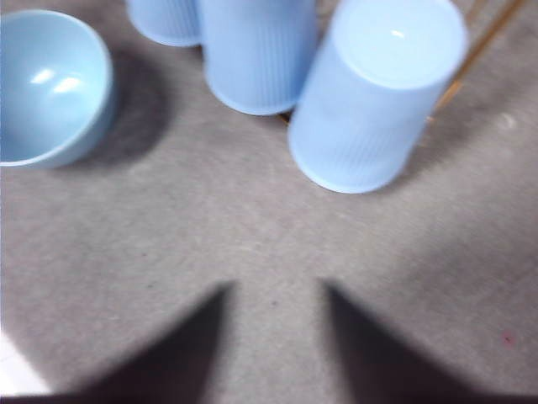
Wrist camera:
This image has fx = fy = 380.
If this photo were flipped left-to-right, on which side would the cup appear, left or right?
left
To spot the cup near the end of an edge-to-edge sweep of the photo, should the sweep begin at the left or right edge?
left
